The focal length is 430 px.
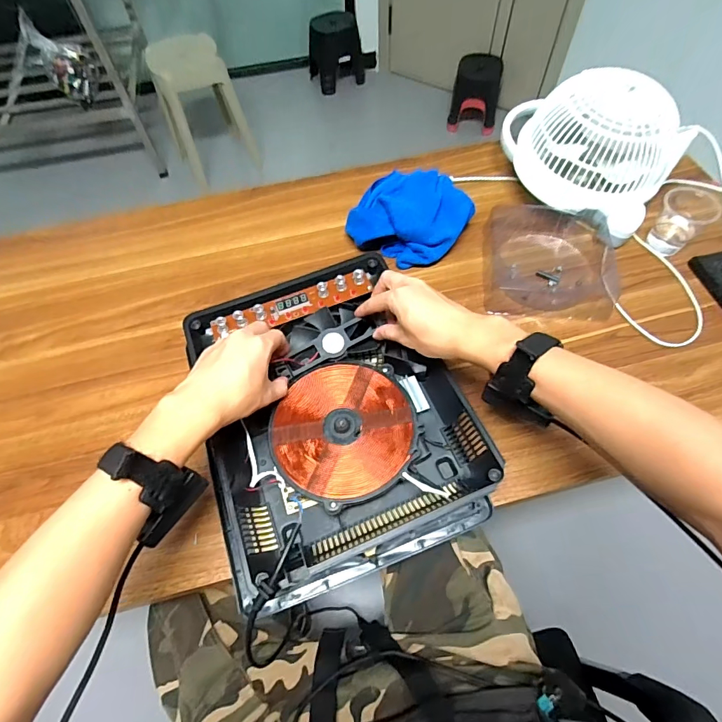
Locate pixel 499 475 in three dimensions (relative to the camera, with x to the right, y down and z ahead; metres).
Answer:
(0.139, 0.114, 0.434)

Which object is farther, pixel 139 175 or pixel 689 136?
pixel 139 175

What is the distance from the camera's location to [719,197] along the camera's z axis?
59.9cm

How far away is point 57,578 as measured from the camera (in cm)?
27.1

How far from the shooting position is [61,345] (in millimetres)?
604

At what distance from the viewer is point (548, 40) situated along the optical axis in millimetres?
1918

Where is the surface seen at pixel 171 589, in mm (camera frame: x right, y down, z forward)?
(-196, 236, 448)

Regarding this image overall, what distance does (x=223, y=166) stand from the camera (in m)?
2.022

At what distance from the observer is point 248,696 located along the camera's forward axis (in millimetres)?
527

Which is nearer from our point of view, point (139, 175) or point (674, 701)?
point (674, 701)

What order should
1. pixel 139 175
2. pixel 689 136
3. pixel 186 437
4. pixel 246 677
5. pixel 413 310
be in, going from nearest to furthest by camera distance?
pixel 186 437 < pixel 413 310 < pixel 246 677 < pixel 689 136 < pixel 139 175

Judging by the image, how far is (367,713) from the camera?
0.529 metres

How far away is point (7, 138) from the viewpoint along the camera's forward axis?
6.038ft

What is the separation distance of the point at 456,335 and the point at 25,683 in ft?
1.278

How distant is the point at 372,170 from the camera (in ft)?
2.493

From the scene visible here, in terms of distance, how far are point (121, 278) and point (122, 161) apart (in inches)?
69.09

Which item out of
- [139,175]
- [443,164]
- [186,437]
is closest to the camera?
[186,437]

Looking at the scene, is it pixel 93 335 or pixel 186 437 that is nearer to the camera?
pixel 186 437

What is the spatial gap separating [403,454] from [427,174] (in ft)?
1.391

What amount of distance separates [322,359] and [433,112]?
223.0cm

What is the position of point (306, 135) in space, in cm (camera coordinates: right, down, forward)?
(-26.8, -110.0, 211.4)

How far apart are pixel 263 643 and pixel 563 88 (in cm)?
90.3

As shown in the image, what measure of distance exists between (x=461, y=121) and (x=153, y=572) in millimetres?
2315
